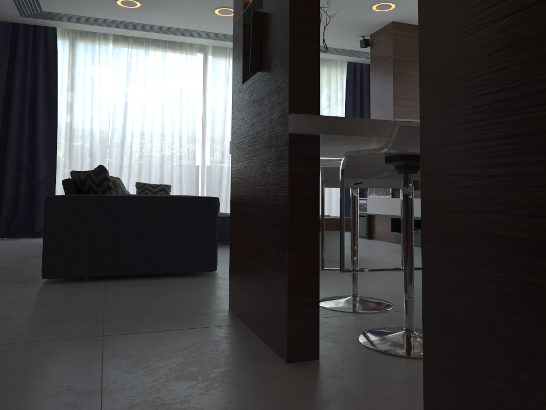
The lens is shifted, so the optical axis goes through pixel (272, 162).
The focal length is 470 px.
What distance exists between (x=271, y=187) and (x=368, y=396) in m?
0.71

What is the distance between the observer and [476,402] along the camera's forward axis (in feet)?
2.31

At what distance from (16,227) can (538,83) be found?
6034 mm

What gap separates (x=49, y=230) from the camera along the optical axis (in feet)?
8.78

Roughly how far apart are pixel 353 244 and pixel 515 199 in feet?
5.33

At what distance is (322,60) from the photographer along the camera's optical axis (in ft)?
23.1

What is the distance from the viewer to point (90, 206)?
2.76 metres

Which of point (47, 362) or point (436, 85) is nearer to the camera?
point (436, 85)

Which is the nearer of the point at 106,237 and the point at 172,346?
the point at 172,346

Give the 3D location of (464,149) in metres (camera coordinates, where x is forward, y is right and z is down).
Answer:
(0.74, 0.30, -0.02)

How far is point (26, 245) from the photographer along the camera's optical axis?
4.72 metres

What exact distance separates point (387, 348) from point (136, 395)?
0.81m

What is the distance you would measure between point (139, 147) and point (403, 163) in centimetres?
496

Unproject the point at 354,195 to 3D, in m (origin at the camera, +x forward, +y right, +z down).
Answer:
(2.25, 0.39, 0.15)

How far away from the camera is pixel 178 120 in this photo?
6.29m

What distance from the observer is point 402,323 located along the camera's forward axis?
1891 mm

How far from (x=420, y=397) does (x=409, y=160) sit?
0.75m

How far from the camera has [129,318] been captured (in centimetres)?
193

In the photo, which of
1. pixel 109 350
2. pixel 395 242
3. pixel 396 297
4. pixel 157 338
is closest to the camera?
pixel 109 350

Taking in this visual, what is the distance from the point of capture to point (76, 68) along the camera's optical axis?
590 cm

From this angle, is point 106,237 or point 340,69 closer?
point 106,237

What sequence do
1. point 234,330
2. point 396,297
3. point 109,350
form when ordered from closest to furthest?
point 109,350 → point 234,330 → point 396,297

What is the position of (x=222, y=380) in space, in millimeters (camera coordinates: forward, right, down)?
(1291, -138, 595)
